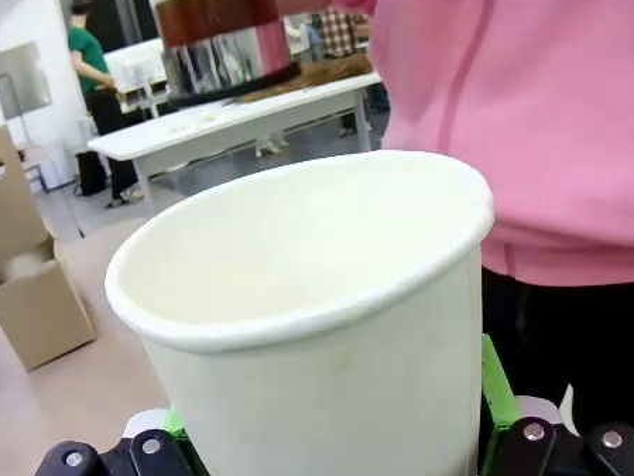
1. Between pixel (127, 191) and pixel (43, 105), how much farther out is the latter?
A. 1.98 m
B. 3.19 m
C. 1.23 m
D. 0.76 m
C
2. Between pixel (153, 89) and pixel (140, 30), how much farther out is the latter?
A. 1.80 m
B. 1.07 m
B
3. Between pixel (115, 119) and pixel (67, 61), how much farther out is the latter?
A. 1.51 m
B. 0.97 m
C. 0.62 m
A
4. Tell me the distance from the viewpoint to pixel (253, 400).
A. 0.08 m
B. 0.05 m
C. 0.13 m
A
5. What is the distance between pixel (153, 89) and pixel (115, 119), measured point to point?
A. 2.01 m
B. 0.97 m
B
